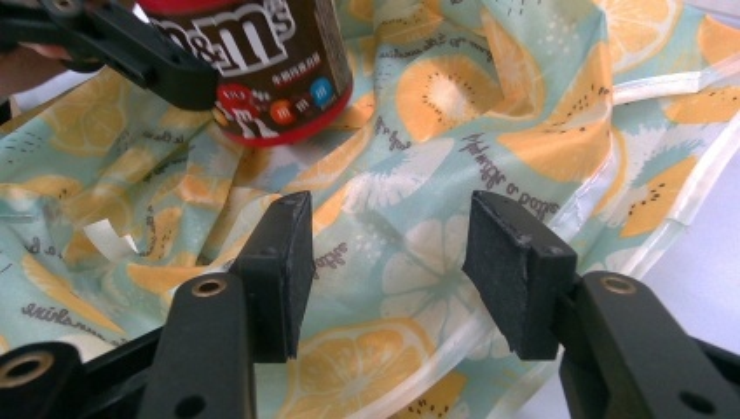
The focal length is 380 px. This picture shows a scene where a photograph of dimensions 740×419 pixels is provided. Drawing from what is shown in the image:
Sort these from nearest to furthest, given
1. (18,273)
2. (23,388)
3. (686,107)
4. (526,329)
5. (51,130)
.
1. (23,388)
2. (526,329)
3. (18,273)
4. (686,107)
5. (51,130)

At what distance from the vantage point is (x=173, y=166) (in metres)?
0.186

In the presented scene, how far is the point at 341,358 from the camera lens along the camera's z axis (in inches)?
4.54

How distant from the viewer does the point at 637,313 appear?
0.201 ft

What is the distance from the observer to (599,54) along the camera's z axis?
0.384 ft

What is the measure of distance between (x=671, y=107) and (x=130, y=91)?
0.230 metres

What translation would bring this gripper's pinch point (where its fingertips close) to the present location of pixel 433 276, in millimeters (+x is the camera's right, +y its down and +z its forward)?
(11, 14, 3)

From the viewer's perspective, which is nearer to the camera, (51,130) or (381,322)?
(381,322)

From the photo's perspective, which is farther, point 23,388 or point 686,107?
point 686,107

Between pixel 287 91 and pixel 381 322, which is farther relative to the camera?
pixel 287 91

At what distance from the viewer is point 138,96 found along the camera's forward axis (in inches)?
7.34

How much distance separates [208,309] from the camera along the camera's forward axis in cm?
6.1

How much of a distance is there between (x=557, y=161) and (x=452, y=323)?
2.25 inches

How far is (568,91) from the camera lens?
12.8cm

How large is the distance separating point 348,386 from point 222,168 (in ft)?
0.377

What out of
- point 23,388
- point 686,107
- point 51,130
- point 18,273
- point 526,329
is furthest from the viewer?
point 51,130

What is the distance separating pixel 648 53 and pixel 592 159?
0.060 m

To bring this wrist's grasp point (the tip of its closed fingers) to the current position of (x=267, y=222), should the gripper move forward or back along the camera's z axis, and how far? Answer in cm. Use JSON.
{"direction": "back", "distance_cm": 2.6}

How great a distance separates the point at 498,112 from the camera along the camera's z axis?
150mm

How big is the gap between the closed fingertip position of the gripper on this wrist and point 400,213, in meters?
0.009

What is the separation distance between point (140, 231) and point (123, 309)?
0.146 ft

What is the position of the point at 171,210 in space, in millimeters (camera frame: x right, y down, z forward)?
(-87, 1, 167)

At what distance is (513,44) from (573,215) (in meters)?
0.075

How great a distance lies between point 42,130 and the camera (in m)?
0.164

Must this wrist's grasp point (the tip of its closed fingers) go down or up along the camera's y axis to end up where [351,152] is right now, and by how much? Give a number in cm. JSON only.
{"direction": "up", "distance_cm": 3.1}

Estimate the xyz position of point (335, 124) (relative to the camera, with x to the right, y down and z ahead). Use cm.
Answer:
(-1.7, -4.3, 19.2)

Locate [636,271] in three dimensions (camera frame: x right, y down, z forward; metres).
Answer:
(0.076, 0.018, 0.107)
